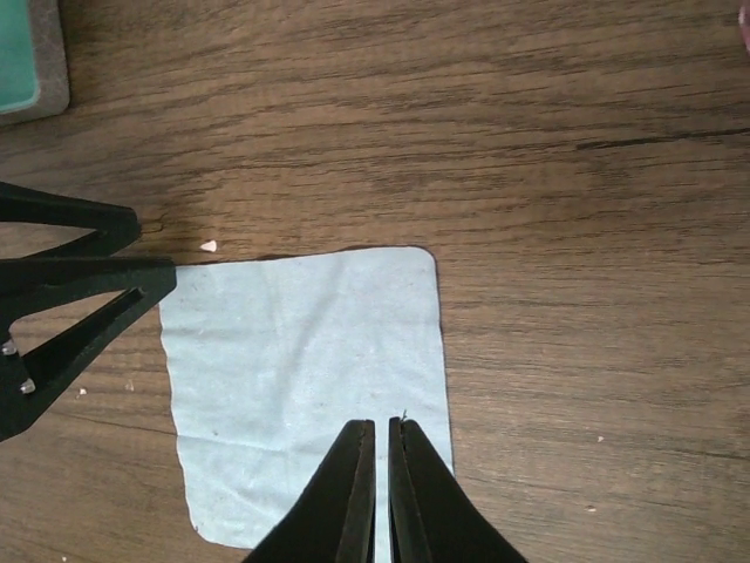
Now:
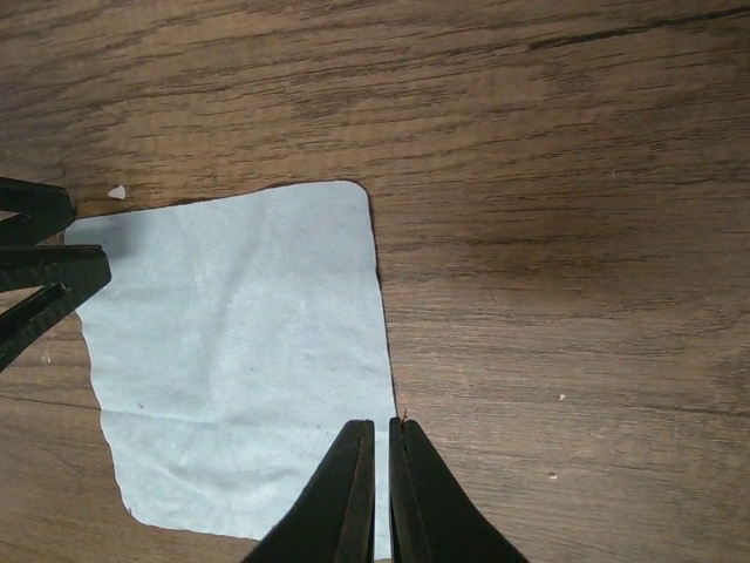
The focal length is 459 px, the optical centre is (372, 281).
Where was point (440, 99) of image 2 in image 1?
[500, 184]
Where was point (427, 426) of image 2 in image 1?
[478, 459]
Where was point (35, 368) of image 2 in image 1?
[119, 395]
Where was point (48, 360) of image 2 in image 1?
[131, 389]
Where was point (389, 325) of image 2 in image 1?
[448, 370]
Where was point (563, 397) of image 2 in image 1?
[601, 438]
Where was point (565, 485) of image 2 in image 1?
[602, 517]
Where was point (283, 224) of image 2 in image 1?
[358, 281]
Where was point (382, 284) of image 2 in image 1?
[444, 335]
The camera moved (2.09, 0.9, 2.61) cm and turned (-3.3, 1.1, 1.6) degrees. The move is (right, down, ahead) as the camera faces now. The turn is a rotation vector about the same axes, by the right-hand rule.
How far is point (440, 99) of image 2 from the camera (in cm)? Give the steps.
In image 1: (500, 184)
Lens distortion: small
Corrected for the turn = (500, 184) rotated by (3.3, -1.1, -1.6) degrees = (489, 153)
Shift in y = 153 - 99 = 54 px
Pixels from centre = 153 - 281 = -128 px
Depth = (focal length · move down - pixels from centre · move ahead) / shift = (459 · 0.9 - (-128) · 2.61) / 54 = (413.1 - (-334.08)) / 54 = 747.18 / 54 = 13.8 cm
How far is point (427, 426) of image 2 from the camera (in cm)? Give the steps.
In image 1: (478, 459)
Lens distortion: small
Corrected for the turn = (478, 459) rotated by (3.3, -1.1, -1.6) degrees = (471, 426)
Shift in x = 471 - 427 = 44 px
Pixels from centre = 471 - 372 = 99 px
Depth = (focal length · move right - pixels from centre · move ahead) / shift = (459 · 2.09 - 99 · 2.61) / 44 = (959.31 - 258.39) / 44 = 700.92 / 44 = 15.9 cm
